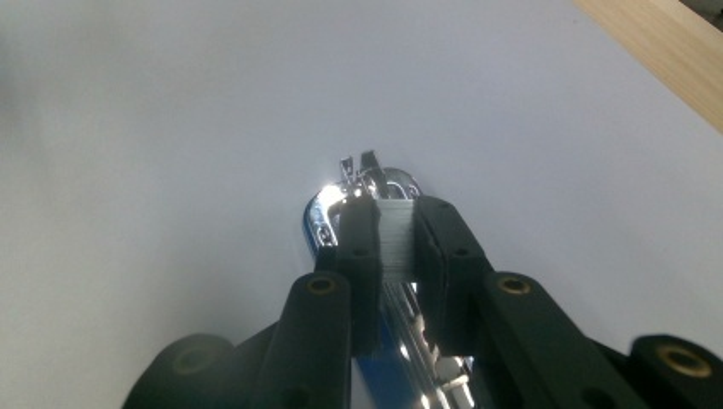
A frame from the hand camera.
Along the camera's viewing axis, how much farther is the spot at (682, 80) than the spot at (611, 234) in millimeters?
70 mm
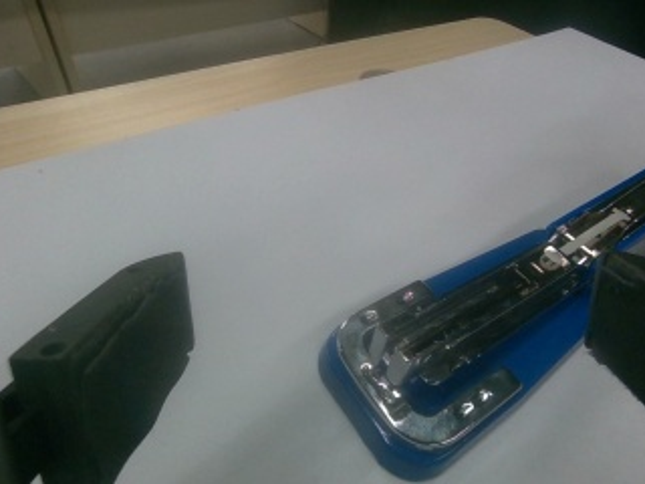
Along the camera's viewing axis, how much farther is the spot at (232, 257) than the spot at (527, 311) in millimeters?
38 mm
